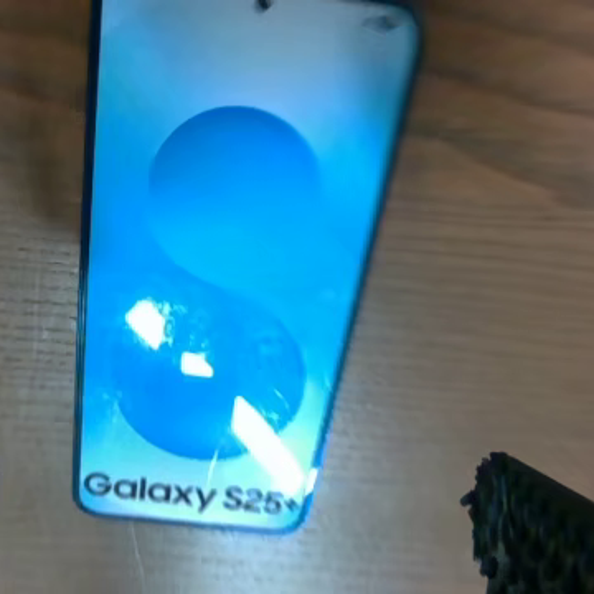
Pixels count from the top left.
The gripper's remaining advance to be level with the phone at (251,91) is 6.1 centimetres.
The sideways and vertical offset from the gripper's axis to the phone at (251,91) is 0.5 centimetres right and 6.1 centimetres up.
